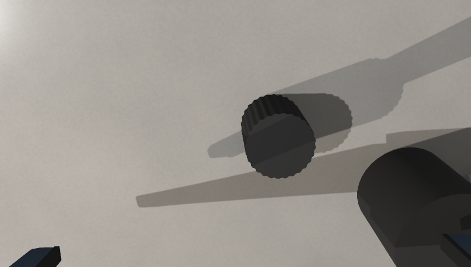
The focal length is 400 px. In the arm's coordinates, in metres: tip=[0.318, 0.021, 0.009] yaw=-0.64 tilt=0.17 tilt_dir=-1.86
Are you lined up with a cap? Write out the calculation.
Cap: pixel (276, 137)
Going straight down, the gripper lands at: (240, 187)
Offset right in the picture ≈ 0.009 m
Offset up in the picture ≈ 0.024 m
Picture right, in the arm's axes = (cos(yaw), sin(yaw)) = (cos(-0.64), sin(-0.64)) = (0.802, -0.597)
Picture up, in the arm's axes = (-sin(yaw), cos(yaw)) = (0.597, 0.802)
Move = offset right × picture right + offset up × picture up = 0.009 × (0.802, -0.597) + 0.024 × (0.597, 0.802) = (0.022, 0.014) m
New position = tip + move = (0.318, 0.021) + (0.022, 0.014) = (0.340, 0.035) m
Length of the move = √(0.022² + 0.014²) = 0.026 m
Lined up (within 0.02 m)? 0.026 ≥ 0.02, so no
